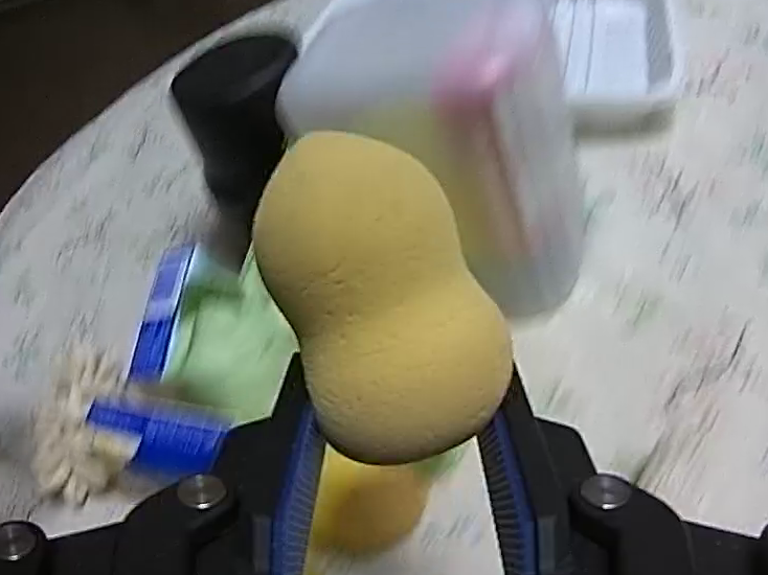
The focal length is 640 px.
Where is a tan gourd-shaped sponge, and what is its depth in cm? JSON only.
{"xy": [405, 350], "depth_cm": 9.3}
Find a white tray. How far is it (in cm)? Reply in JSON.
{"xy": [608, 5], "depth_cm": 46.4}
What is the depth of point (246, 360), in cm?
22.7
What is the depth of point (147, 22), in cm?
213.4
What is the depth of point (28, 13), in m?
2.902
